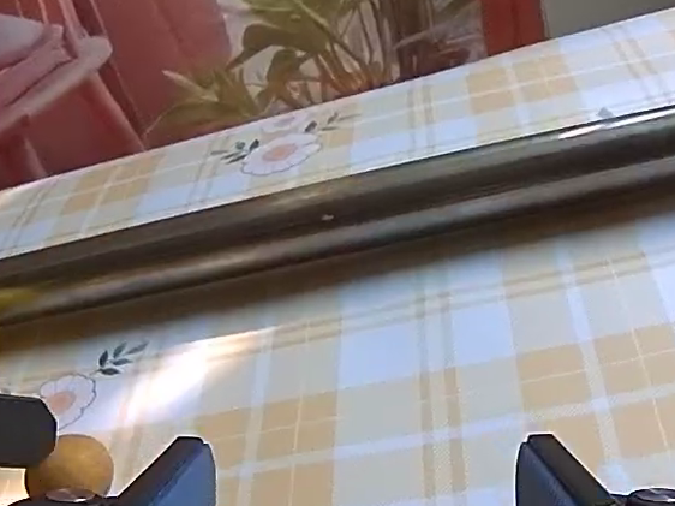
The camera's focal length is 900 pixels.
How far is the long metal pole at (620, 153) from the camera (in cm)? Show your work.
True size ≈ 2.7 cm
Edges: (613, 118), (629, 192)
Size in the image = √((629 - 613)² + (192 - 118)²) = 76 px
Depth = focal length × true size / size in the image = 900 × 2.7 / 76 = 32.0 cm
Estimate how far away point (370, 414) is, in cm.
26.8
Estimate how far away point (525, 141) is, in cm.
31.4
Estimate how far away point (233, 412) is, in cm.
28.4
